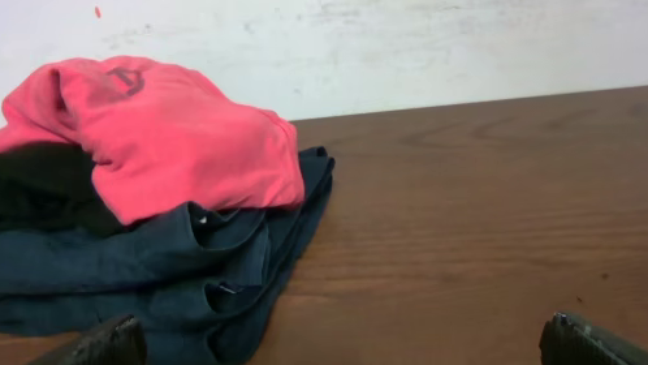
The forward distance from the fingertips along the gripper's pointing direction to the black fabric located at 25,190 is 19.7 centimetres.
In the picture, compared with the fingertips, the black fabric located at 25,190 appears higher.
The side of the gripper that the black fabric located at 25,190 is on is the left.
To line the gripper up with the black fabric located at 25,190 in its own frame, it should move 23.0 centimetres left and 6.3 centimetres down.
